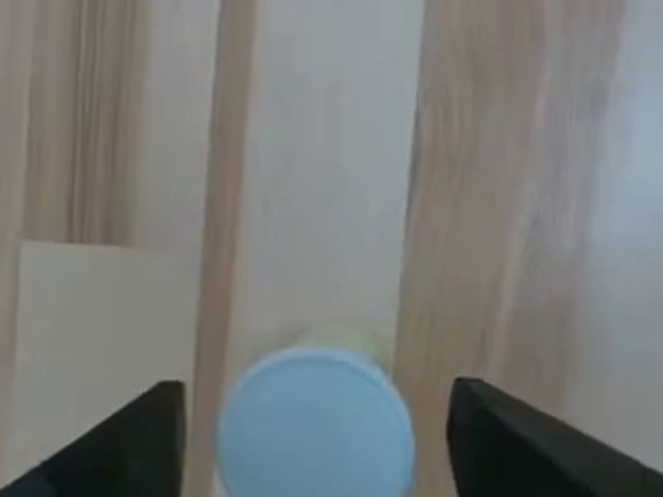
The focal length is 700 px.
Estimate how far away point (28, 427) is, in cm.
16.3
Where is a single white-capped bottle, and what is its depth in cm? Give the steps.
Pixel: (311, 447)
Edges: (217, 438), (413, 438)
Size in pixels = 413 - 217 = 196 px
Real size ≈ 2.5 cm
Distance from the camera = focal length · real size / size in pixels = 700 · 2.5 / 196 = 8.9 cm
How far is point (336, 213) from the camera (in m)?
0.149
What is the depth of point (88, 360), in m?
0.160
